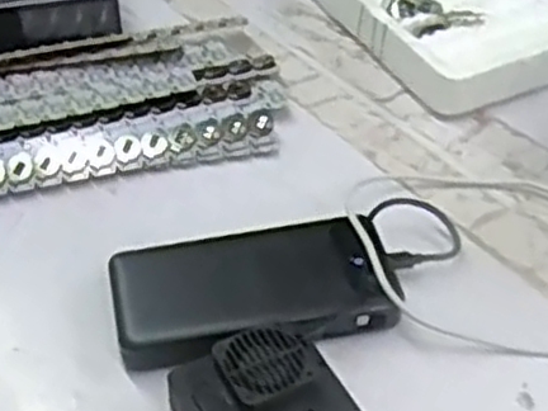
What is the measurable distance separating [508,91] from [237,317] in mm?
272

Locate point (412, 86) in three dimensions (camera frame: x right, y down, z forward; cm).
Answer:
(9.5, -8.2, 64.2)

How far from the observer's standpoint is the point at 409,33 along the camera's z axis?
64.9cm

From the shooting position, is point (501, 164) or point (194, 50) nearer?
point (501, 164)

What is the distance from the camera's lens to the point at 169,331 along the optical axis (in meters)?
0.465

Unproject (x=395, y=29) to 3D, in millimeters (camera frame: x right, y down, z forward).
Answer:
(83, -123, 649)

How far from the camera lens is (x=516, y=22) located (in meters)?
0.663

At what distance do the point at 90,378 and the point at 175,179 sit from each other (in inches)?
6.48

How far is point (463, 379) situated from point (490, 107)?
0.225m

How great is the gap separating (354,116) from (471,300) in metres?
0.179

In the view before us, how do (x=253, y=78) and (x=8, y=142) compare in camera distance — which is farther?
(x=253, y=78)

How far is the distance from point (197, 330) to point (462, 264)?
6.45 inches

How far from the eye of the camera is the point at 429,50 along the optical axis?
0.635 metres

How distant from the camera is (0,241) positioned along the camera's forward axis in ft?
1.780

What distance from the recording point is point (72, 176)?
1.889ft

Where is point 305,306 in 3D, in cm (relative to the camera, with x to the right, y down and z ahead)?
(1.6, 5.4, 47.3)

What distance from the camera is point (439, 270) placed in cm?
51.9

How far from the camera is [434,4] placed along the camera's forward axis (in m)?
0.684

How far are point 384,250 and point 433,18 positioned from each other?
22.6cm

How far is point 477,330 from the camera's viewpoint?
1.619ft
